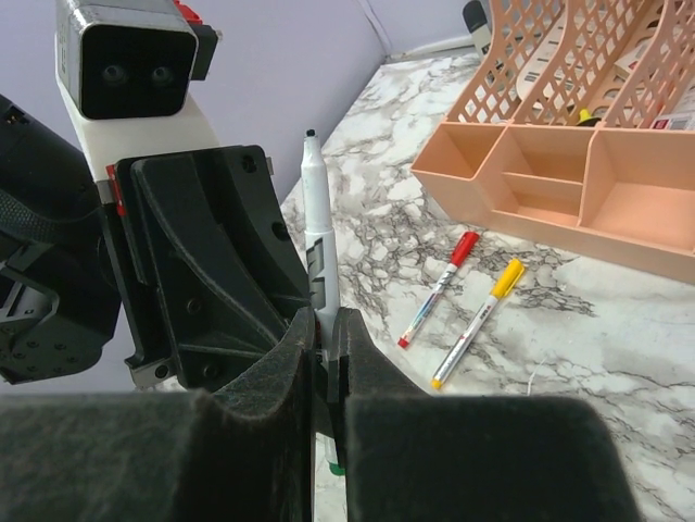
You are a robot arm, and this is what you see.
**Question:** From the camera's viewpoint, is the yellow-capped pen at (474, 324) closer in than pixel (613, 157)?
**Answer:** No.

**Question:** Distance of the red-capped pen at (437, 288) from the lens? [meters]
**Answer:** Roughly 0.437 meters.

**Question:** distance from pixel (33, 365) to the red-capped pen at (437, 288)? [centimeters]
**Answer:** Roughly 33.7 centimeters.

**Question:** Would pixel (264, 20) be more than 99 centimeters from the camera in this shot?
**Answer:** No.

